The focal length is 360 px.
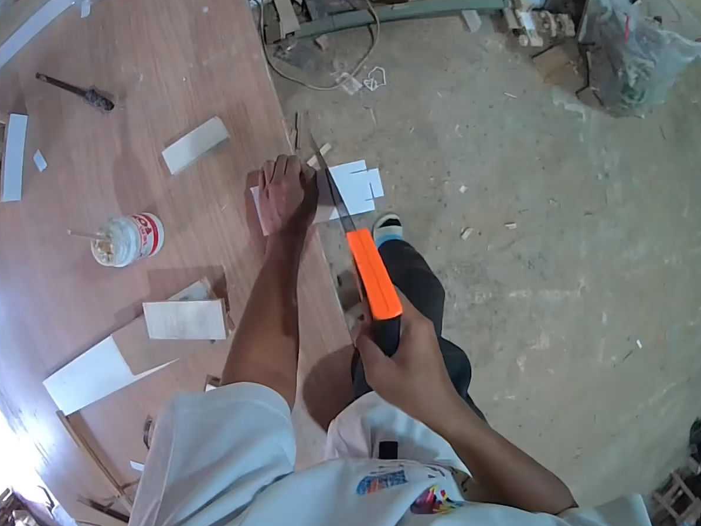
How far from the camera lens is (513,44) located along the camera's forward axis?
1.20m

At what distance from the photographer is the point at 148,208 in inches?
22.47

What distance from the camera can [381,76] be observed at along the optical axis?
4.049ft

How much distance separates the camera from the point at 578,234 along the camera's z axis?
4.489ft

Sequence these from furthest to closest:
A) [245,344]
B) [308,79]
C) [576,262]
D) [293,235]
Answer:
[576,262]
[308,79]
[293,235]
[245,344]

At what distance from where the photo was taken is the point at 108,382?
0.60m

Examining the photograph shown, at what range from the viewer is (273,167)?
52.4cm

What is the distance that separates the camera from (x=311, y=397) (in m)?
0.64

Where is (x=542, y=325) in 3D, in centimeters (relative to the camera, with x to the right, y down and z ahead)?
(86.8, 27.5, 144.8)

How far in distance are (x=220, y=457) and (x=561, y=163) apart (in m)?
1.58

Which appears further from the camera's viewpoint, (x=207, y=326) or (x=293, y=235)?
(x=207, y=326)

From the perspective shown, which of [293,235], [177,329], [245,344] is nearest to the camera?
[245,344]

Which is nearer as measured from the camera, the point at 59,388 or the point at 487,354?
the point at 59,388

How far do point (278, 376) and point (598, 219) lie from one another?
1.61 meters

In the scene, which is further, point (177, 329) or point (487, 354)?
point (487, 354)

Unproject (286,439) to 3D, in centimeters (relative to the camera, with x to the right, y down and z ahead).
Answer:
(-5.2, 14.3, 26.5)

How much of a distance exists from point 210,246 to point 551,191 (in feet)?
4.42

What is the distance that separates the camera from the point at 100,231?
0.45 m

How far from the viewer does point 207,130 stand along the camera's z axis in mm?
538

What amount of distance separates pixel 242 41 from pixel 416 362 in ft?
1.90

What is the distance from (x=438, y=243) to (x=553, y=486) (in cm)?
109.9

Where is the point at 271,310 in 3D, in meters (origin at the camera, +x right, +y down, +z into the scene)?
(-0.087, 0.052, 0.389)

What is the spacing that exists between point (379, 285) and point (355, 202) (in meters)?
0.28
